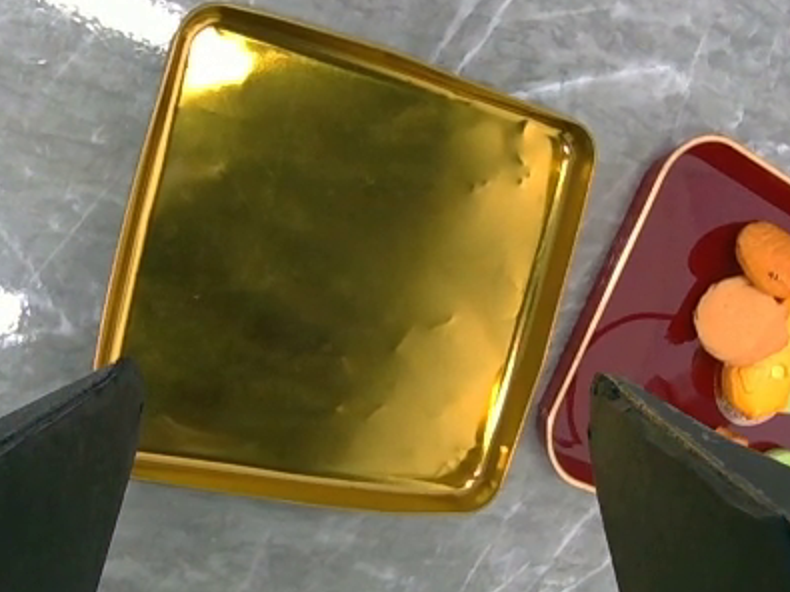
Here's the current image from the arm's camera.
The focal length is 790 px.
Claim one: the gold tray at (345, 249) is bigger than the orange cookie at (777, 263). Claim two: the orange cookie at (777, 263) is bigger than the gold tray at (345, 249). Which claim is true, claim two or claim one? Claim one.
With pixel x increasing to the right, is the image centre's x minus the orange cookie at (777, 263)'s x-coordinate positive or negative? Negative.
If air were blown at the orange cookie at (777, 263) from the photo's middle outward, which way would the orange cookie at (777, 263) be pushed, left or right? Right.
